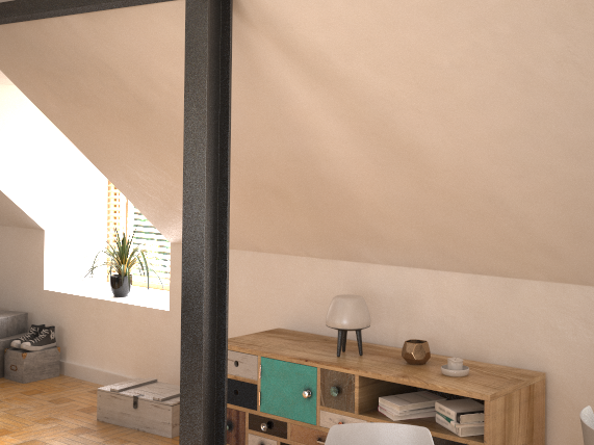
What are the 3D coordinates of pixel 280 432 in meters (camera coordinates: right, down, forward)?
(-0.08, 1.10, 4.97)

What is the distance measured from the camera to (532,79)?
11.1ft

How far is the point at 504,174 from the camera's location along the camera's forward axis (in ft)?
13.0

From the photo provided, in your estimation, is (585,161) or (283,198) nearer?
(585,161)

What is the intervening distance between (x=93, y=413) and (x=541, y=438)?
2.98 metres

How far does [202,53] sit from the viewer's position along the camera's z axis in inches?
143

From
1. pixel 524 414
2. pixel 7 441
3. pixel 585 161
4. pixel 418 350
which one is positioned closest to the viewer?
pixel 585 161

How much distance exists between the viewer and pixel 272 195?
16.8 ft

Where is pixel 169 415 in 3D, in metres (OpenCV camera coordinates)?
(-0.76, 1.14, 5.62)

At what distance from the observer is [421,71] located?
11.9 feet

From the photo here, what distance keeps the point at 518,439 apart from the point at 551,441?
1.06 feet

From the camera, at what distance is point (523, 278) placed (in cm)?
464

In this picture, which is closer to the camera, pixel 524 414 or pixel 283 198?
pixel 524 414

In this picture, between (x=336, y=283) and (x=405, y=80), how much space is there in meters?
1.96

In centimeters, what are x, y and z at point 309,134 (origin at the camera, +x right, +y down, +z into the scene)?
(6, -42, 440)

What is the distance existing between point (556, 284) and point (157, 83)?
2223 millimetres

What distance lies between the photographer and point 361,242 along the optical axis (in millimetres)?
5103

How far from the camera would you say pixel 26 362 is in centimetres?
691

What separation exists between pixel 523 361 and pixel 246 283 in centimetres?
195

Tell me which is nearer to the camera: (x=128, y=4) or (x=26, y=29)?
(x=128, y=4)

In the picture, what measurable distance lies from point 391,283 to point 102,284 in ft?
10.6

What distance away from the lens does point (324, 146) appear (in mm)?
4428

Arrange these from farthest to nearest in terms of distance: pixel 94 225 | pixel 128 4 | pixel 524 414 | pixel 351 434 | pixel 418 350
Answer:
pixel 94 225 → pixel 418 350 → pixel 524 414 → pixel 128 4 → pixel 351 434
